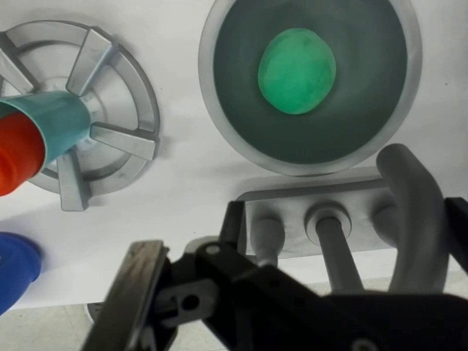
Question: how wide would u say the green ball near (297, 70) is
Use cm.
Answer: 6.5 cm

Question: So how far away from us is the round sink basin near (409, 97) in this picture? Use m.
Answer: 0.275 m

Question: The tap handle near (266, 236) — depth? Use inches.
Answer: 11.5 in

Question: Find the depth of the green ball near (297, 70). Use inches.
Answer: 11.4 in

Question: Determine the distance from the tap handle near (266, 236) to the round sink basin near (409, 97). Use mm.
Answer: 157 mm

